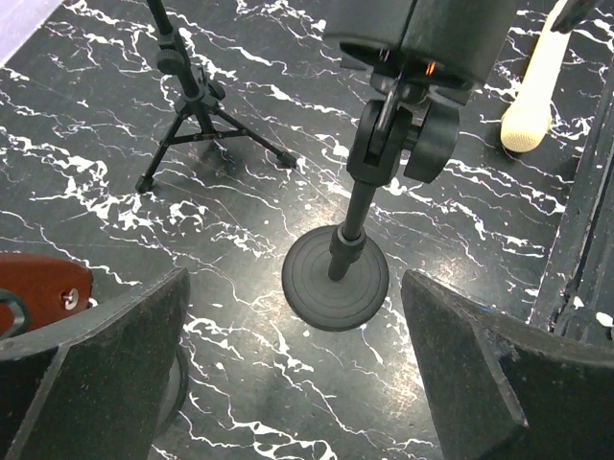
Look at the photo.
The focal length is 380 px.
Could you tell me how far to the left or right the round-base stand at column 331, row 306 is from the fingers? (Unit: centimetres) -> 3.4 to the right
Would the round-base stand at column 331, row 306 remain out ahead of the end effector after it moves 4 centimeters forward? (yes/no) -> Yes.
